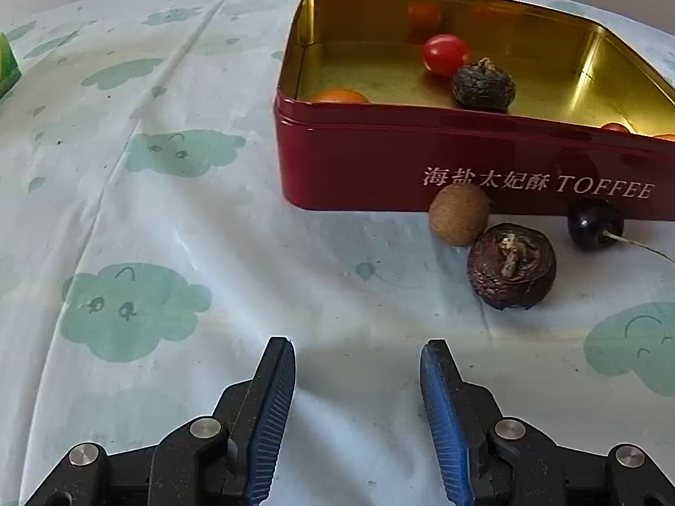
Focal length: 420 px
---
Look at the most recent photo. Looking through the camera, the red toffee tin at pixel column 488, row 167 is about 6 inches away.
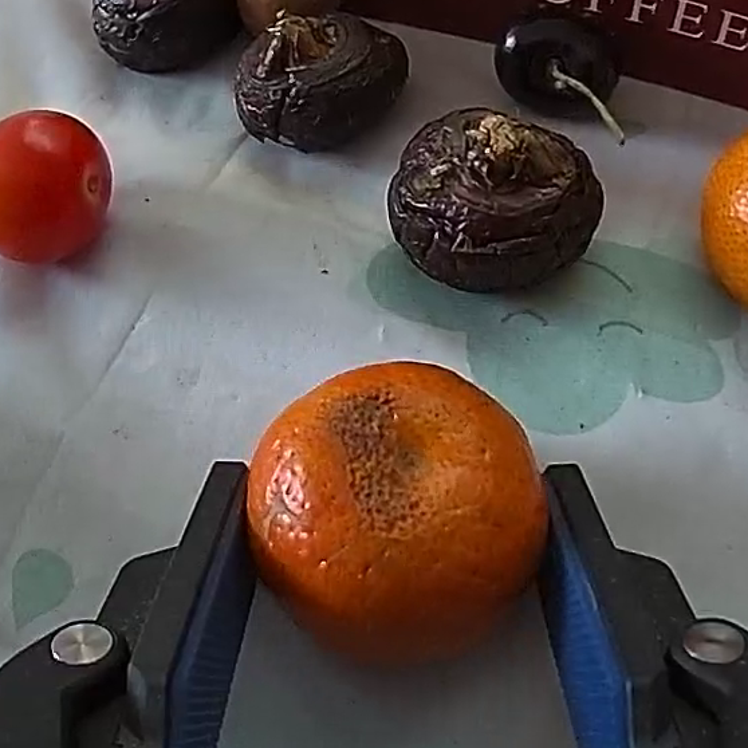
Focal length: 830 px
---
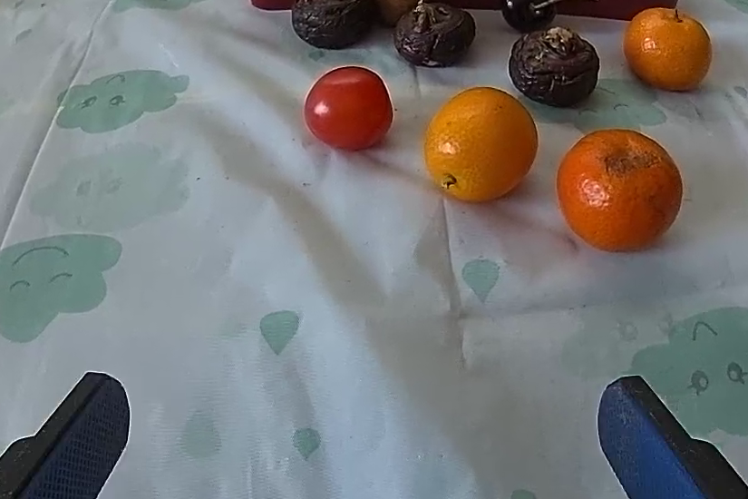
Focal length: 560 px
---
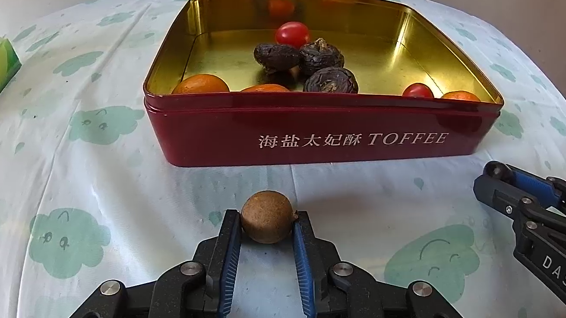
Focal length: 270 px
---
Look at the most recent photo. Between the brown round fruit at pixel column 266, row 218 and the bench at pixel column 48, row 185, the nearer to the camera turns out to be the brown round fruit.
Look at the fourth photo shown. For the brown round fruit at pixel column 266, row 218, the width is 1 inch.
